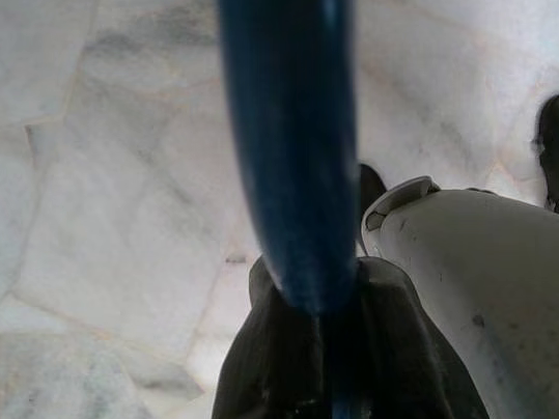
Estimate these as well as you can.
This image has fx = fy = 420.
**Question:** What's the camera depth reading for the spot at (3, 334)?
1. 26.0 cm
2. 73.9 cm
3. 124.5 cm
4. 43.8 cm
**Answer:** 2.

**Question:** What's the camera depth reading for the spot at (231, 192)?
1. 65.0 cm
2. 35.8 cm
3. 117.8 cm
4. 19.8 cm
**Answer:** 1.

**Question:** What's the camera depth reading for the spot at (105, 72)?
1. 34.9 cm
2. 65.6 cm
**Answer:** 2.

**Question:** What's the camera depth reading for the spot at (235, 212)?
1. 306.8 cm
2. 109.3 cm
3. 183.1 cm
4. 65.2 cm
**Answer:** 4.

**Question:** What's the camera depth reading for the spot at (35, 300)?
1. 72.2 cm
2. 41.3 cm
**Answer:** 1.

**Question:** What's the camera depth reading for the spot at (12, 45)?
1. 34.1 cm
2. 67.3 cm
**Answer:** 2.

